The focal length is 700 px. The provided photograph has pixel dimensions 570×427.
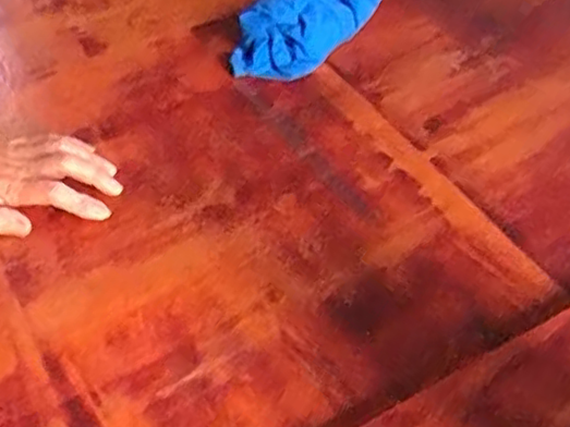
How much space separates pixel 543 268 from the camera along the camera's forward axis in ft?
1.752

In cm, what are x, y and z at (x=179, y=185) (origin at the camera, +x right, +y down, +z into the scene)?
(-8.6, -2.3, 56.5)

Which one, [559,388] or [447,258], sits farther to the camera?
[447,258]

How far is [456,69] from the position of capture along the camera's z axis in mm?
686

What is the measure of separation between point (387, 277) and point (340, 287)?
0.037 meters

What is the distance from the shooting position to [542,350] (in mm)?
465

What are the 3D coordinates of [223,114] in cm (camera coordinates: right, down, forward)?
(-5.4, -8.7, 61.8)

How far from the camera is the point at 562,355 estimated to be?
458 mm

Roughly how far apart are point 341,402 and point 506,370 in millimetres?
108

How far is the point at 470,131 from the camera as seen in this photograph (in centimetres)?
63.2

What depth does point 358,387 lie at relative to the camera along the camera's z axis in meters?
0.452

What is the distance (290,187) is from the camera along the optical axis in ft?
1.884

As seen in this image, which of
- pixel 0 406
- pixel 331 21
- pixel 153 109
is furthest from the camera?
pixel 331 21

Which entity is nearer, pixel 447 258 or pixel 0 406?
pixel 0 406

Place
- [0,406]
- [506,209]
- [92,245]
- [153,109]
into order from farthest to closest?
1. [153,109]
2. [506,209]
3. [92,245]
4. [0,406]

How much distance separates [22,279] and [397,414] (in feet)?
0.907

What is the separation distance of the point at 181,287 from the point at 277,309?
7.1cm

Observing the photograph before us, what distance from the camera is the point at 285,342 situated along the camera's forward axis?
478 mm

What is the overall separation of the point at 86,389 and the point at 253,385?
0.107 meters

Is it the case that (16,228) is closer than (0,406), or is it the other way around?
(0,406)

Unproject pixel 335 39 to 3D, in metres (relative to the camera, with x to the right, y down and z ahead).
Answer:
(0.050, -0.173, 0.698)

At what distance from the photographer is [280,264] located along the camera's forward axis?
0.523 meters

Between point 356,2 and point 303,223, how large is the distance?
295 millimetres
